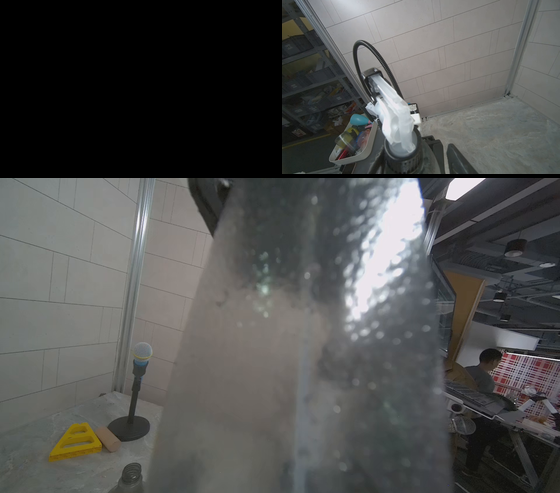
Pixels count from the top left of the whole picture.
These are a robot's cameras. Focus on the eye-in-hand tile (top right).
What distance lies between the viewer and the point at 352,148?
63.4 cm

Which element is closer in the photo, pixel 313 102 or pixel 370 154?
pixel 370 154

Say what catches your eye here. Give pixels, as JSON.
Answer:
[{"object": "black collar", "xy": [402, 158]}, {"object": "white-and-black spray nozzle", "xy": [393, 114]}]

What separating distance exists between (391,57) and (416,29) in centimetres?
19.9

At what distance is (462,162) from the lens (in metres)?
0.068

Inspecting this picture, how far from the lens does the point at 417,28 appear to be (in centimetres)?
51.3

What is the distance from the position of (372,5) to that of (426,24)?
10.40 inches

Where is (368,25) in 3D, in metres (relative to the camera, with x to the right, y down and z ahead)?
(-0.243, -0.317, 0.493)

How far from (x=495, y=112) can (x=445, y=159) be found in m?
0.428

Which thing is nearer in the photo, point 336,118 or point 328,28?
point 328,28

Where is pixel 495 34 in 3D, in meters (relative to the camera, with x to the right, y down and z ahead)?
(0.447, -0.306, 0.548)

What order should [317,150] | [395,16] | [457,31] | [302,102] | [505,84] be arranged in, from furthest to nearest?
[302,102] → [317,150] → [505,84] → [457,31] → [395,16]

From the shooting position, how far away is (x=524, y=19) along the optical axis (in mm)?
512

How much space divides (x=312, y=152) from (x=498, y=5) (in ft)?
10.812

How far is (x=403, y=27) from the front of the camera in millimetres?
506

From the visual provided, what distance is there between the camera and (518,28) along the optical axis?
1.767 ft

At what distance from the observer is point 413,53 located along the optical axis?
577 mm

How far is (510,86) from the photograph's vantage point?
70.2 cm
